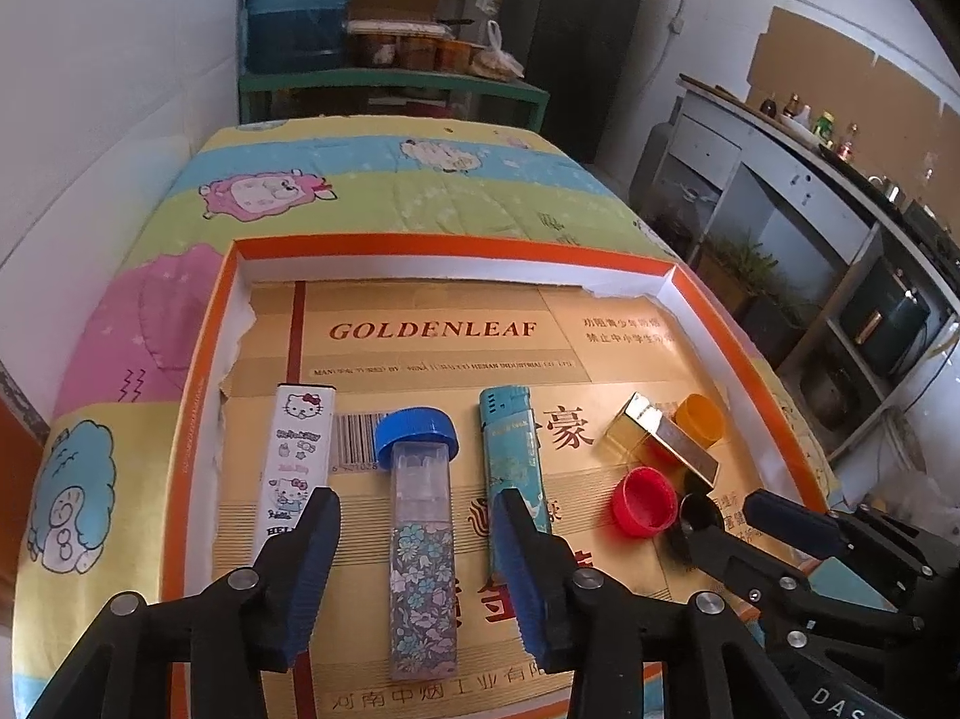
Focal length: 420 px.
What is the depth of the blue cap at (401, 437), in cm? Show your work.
True span ≈ 2.9 cm
Opposite edges: (373, 442), (455, 430)
Span in pixels = sqrt((455 - 373)^2 + (442 - 430)^2) = 83 px
Distance = focal length * true span / span in pixels = 420 * 2.9 / 83 = 14.7 cm
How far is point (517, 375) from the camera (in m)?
0.20
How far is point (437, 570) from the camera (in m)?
0.12
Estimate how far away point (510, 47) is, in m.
1.54
